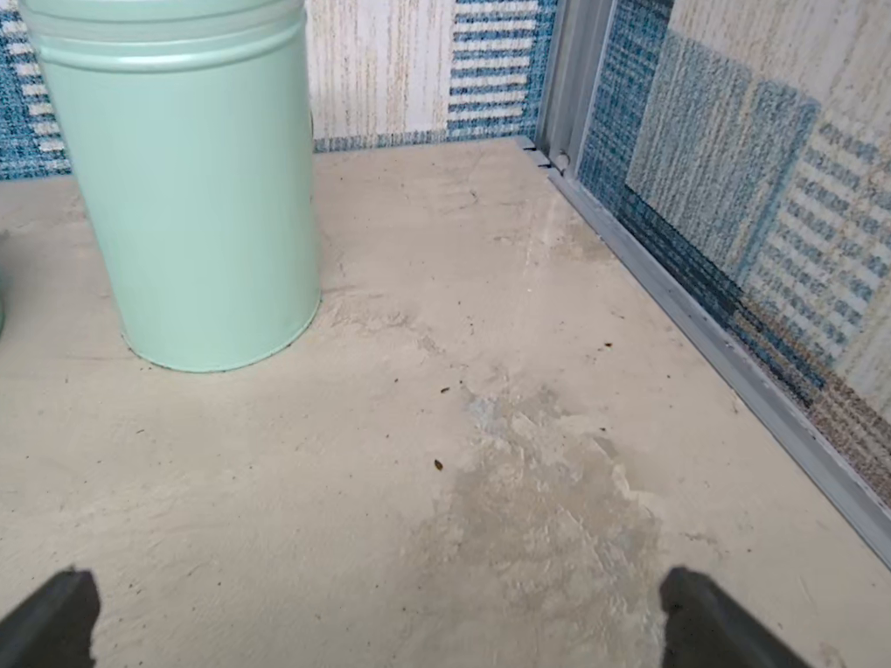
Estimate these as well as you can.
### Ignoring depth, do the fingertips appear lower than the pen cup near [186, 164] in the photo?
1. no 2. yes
2

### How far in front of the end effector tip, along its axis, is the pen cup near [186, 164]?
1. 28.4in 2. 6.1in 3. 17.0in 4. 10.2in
2

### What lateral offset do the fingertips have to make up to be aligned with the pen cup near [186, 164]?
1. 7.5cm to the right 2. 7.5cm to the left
2

